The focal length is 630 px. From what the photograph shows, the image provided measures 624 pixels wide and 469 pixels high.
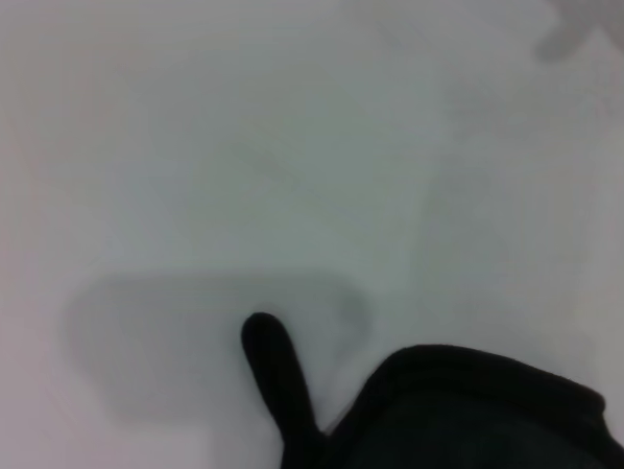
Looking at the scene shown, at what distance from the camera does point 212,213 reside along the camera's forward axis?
0.786ft

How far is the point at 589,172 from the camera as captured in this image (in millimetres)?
249

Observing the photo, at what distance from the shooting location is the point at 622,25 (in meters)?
0.270

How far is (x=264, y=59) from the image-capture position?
0.260 metres

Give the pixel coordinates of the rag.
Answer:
(473,417)

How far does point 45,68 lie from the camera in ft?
0.840

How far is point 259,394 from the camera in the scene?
22.0 centimetres

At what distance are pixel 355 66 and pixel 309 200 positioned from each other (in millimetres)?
61

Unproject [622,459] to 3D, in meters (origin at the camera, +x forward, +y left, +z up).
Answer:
(0.212, -0.102, -0.074)

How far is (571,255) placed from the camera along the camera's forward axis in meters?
0.238

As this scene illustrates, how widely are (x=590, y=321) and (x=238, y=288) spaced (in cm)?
12.6

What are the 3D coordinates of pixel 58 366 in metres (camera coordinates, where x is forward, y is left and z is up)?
(0.221, 0.088, -0.046)

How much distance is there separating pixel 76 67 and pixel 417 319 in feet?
0.548

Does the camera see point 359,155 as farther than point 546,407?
Yes

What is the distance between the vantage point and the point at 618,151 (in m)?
0.252

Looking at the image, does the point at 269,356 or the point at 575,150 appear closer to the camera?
the point at 269,356

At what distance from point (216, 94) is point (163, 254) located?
69 millimetres
